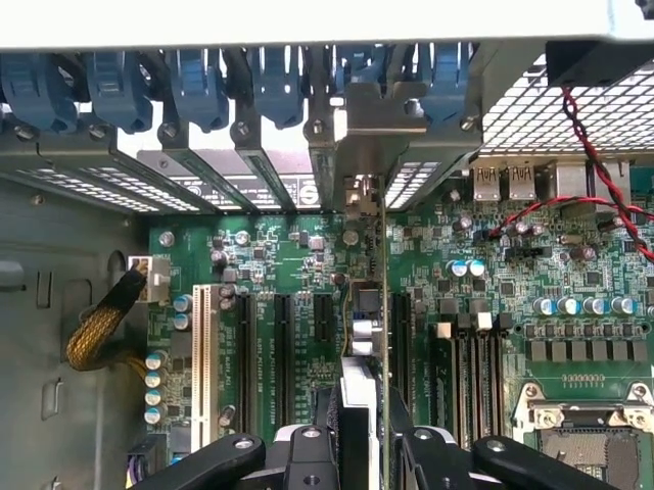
From the camera's viewpoint, is pixel 561,417 closer in than pixel 438,167?
No.

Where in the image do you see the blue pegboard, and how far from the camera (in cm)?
This photo doesn't show any blue pegboard.

how about pixel 108,161, is it farther than 20 cm from the camera
No.

Find the motherboard. Give the pixel, then the depth in cm.
308,256, 22 cm

For this image, is the camera closer to the small capacitors seen at 465,267 or not, when compared with pixel 149,85?
No.

